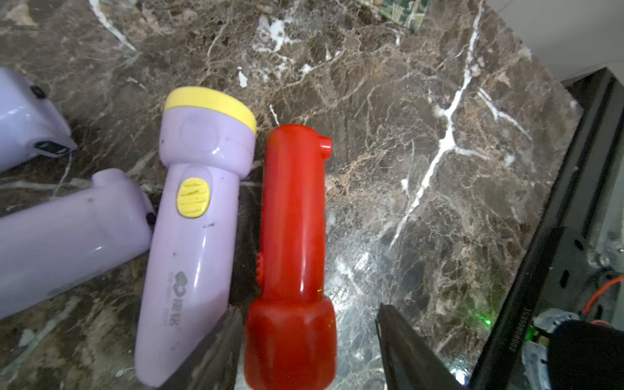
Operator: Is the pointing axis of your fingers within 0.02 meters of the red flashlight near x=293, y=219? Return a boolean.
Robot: false
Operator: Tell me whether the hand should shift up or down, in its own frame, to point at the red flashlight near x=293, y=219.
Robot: up
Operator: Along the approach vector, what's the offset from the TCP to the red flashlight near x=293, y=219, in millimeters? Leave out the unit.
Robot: 28
